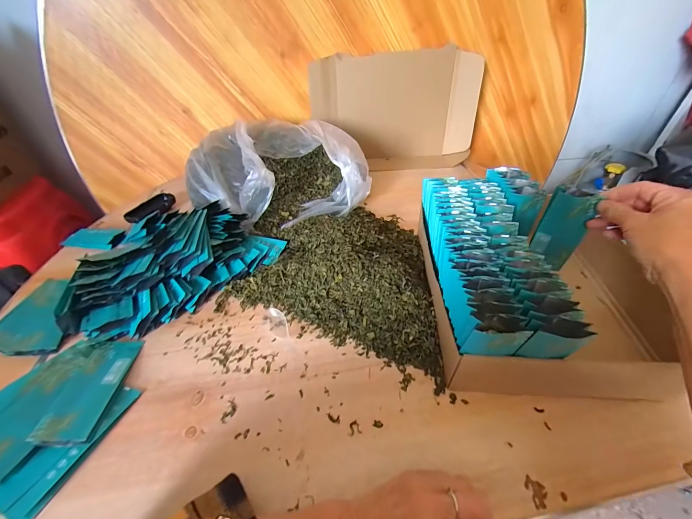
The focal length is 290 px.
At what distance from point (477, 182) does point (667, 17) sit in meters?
1.216

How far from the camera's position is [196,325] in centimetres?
44.6

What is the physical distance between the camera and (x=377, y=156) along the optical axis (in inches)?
35.17

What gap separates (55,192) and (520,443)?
118.3 centimetres

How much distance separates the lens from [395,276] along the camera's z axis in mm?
426

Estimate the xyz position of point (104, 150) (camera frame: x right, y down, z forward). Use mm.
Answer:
(-669, -302, 810)

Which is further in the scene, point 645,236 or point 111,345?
point 111,345

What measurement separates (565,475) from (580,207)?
0.299 meters

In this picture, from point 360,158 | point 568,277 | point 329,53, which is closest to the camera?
point 568,277

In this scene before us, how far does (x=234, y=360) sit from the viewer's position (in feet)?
1.314

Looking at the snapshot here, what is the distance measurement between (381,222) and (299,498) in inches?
17.72

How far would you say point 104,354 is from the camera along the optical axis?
0.397 meters

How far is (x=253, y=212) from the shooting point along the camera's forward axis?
1.896 feet

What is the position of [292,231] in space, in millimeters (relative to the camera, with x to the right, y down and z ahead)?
(-105, -55, 569)

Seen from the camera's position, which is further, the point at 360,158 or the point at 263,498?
the point at 360,158

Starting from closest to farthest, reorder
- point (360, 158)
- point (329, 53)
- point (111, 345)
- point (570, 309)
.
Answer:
point (570, 309), point (111, 345), point (360, 158), point (329, 53)

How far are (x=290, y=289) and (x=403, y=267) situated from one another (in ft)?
0.604

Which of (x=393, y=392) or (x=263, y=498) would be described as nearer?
(x=263, y=498)

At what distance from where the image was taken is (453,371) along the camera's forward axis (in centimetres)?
37.2

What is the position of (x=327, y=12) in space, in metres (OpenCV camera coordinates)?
(-0.045, -0.587, 0.695)

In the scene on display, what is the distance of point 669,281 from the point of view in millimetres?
269

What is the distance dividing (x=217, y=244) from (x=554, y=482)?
1.734 feet

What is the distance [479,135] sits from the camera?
0.901 m
